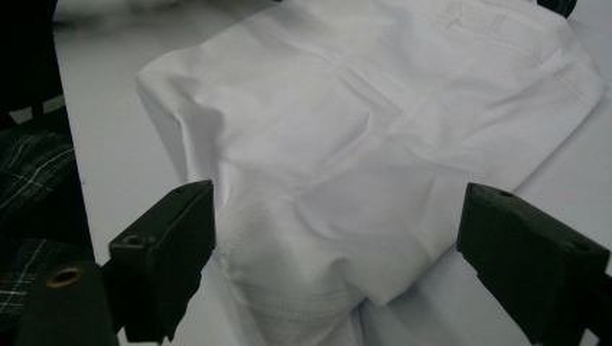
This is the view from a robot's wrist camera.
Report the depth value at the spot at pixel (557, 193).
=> 13.9 centimetres.
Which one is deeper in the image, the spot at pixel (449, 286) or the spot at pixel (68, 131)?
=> The spot at pixel (68, 131).
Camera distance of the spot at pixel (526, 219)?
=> 7.4 centimetres.
